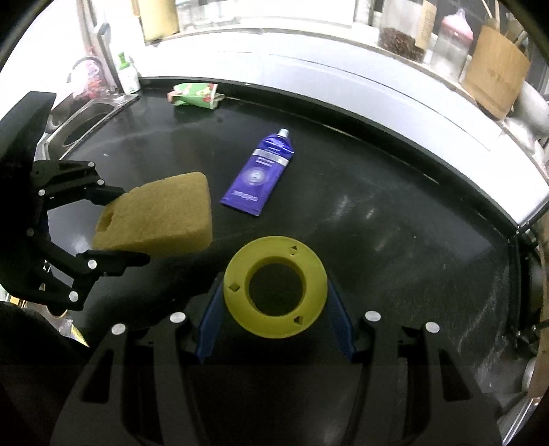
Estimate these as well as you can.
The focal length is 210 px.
deeper of the spot at column 259, row 329 and the spot at column 329, row 223 = spot at column 329, row 223
deeper object, the spot at column 159, row 141 vs the spot at column 145, row 218 = spot at column 159, row 141
pixel of the counter = column 395, row 240
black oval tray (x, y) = not in this picture
